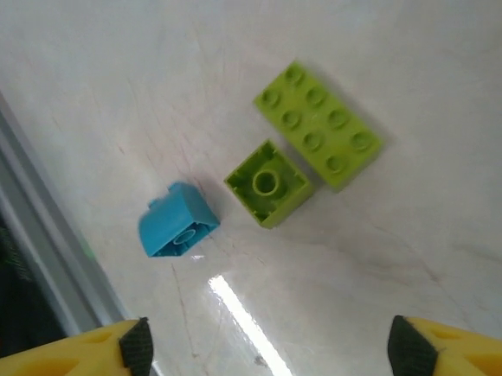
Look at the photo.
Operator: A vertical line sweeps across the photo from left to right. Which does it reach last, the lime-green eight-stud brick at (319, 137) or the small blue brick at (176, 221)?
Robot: the lime-green eight-stud brick
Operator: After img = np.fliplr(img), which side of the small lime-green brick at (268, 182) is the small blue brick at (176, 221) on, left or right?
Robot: right
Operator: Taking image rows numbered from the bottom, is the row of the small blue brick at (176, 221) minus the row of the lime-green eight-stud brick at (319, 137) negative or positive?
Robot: negative
